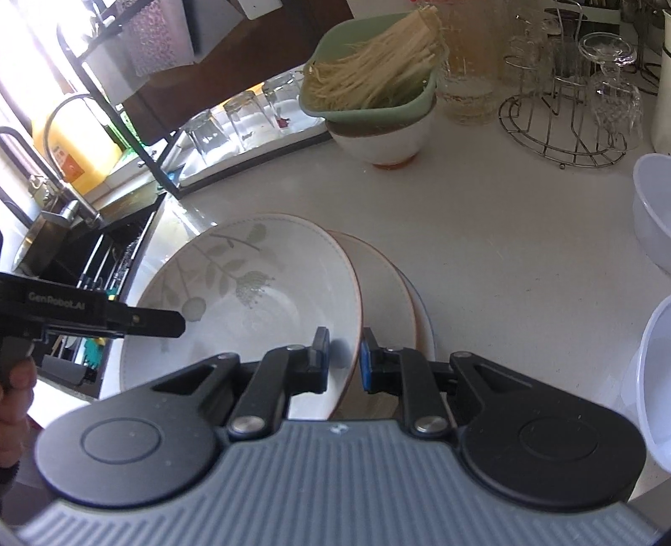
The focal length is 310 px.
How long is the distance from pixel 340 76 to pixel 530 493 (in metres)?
0.315

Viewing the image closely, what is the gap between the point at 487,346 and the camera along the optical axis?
0.194m

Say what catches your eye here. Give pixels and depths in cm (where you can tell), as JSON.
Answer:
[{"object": "white bowl", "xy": [381, 146], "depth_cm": 27.0}, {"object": "wire glass stand", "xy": [563, 117]}]

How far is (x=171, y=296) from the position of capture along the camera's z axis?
0.207 metres

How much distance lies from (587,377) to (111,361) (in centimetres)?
49.2

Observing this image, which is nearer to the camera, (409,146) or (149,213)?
(409,146)

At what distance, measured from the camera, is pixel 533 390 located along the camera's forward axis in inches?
2.39

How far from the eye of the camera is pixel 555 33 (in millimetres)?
191

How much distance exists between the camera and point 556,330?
7.04 inches

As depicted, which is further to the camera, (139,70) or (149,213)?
(149,213)

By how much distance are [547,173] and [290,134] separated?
0.333 meters

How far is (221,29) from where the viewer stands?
0.883 feet

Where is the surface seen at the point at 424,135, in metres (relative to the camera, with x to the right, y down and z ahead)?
(0.086, -0.132, 0.272)

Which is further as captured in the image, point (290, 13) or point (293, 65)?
point (293, 65)

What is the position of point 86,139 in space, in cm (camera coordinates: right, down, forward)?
(-64.7, -33.2, 55.4)

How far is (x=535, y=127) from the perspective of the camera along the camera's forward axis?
11.13 inches

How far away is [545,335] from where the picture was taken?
7.12 inches

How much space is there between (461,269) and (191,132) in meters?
0.443
